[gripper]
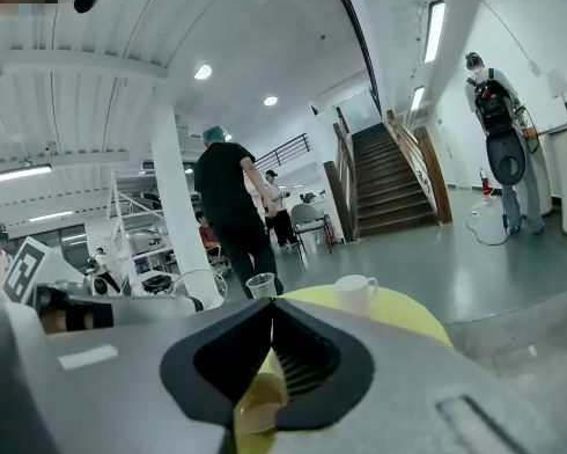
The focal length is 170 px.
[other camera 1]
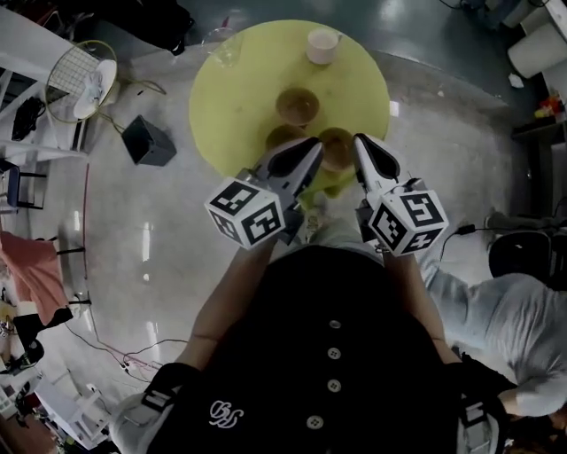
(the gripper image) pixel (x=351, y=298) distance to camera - 0.39m
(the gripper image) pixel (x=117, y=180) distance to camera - 1.25m
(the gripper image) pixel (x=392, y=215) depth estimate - 2.42m
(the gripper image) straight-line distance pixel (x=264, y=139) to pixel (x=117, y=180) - 6.14m
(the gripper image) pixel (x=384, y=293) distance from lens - 0.46m
